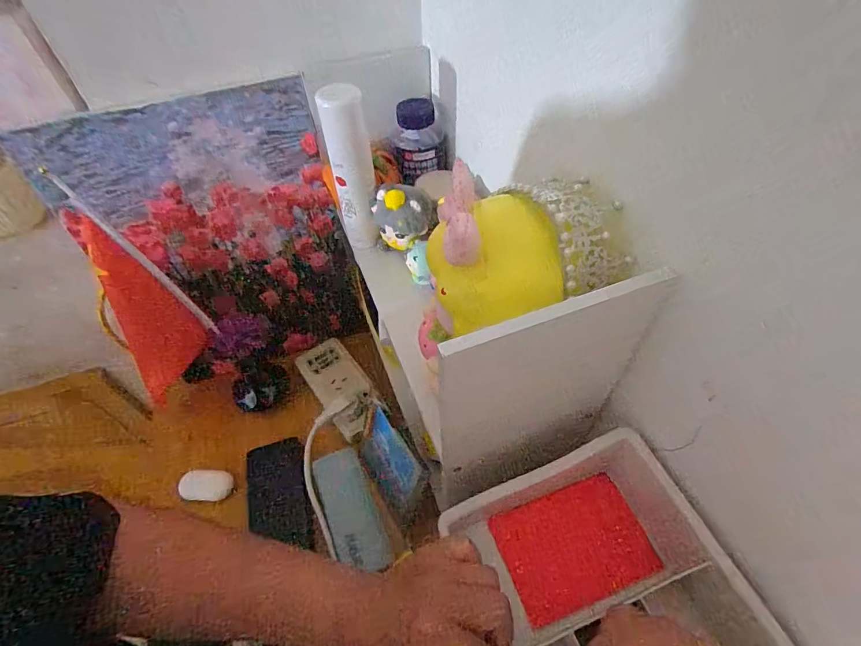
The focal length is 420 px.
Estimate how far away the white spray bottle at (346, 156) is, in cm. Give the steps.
Edges: (333, 83), (369, 248)
True size ≈ 18.7 cm
Apparent size = √((369 − 333)² + (248 − 83)²) = 169 px
Depth = focal length × true size / apparent size = 420 × 18.7 / 169 = 46.5 cm
